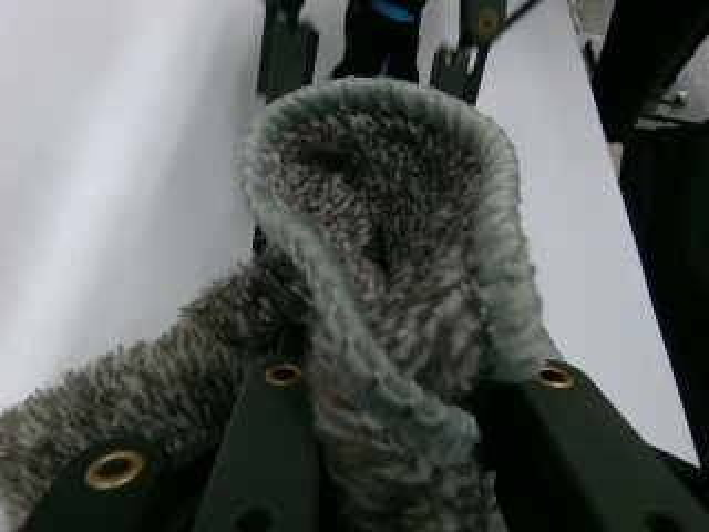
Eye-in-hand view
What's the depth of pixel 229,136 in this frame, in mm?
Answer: 203 mm
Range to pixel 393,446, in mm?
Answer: 66 mm
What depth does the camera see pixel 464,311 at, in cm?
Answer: 7.4 cm
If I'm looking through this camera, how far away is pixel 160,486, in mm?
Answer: 61 mm
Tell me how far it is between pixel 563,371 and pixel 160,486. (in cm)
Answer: 6.2 cm
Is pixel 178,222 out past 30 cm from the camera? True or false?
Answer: False
